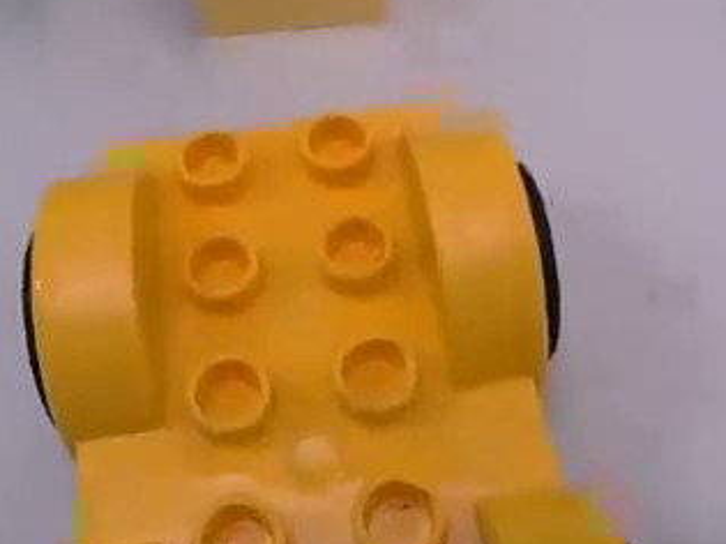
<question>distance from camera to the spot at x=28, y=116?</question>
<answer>about 15 cm</answer>
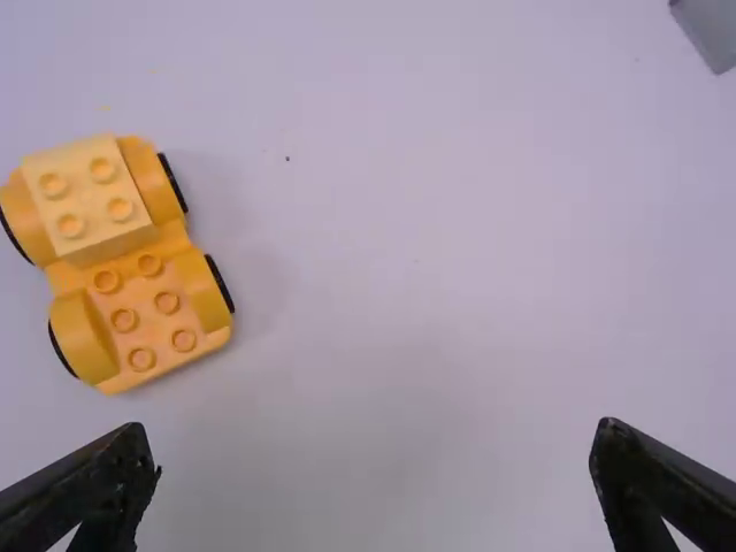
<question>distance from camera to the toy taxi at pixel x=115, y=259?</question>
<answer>about 17 cm</answer>
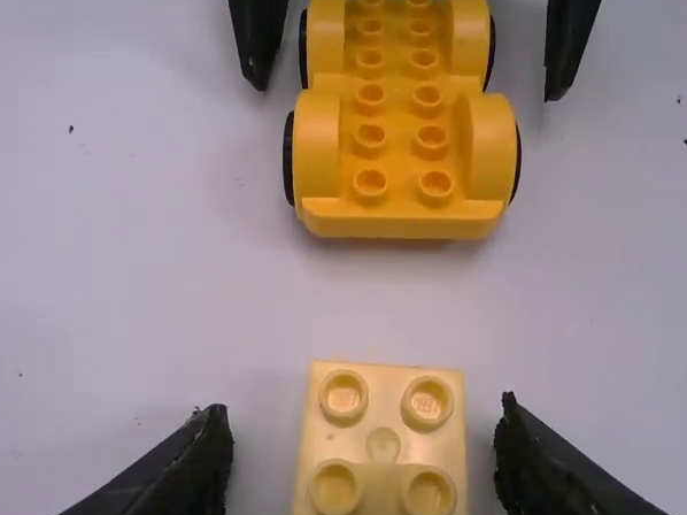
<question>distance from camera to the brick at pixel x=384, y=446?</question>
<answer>about 8 cm</answer>
